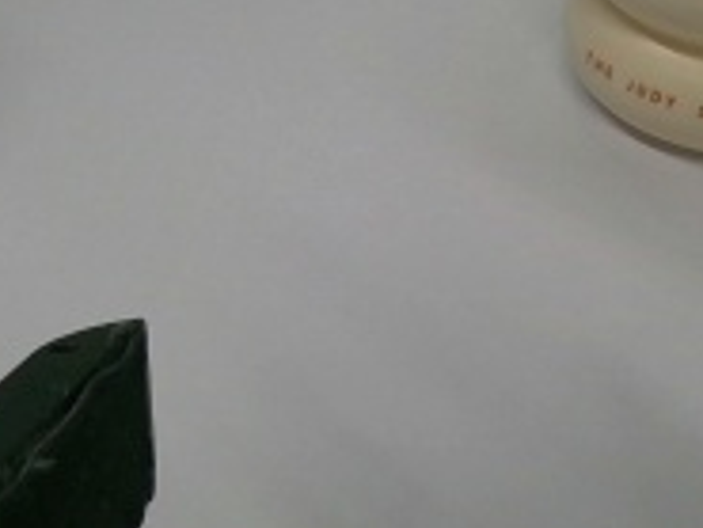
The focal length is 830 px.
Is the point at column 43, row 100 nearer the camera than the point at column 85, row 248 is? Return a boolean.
false

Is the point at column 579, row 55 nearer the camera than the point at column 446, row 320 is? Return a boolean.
false

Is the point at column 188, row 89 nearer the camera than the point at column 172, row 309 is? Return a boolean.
false

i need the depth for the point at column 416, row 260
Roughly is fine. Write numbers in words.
twenty-two centimetres

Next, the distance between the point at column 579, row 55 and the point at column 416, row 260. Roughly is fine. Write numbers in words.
eight centimetres

